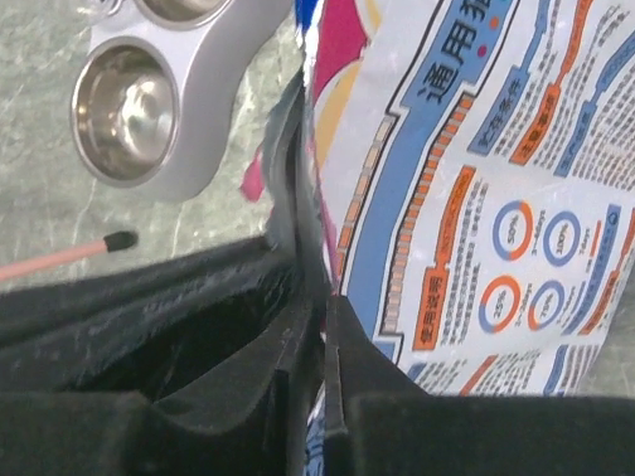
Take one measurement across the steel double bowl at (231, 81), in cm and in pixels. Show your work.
Real span ≈ 13.6 cm
Opposite edges: (103, 11), (242, 75)
Span in pixels = √((242 - 103)² + (75 - 11)²) = 153 px
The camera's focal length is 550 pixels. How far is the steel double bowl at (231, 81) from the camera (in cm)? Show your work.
Depth = focal length · real span / span in pixels = 550 · 13.6 / 153 = 48.9 cm
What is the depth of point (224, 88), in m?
0.49
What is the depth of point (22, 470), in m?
0.03
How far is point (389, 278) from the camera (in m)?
0.16
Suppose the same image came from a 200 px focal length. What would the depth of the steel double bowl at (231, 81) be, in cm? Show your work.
Depth = focal length · real span / span in pixels = 200 · 13.6 / 153 = 17.8 cm
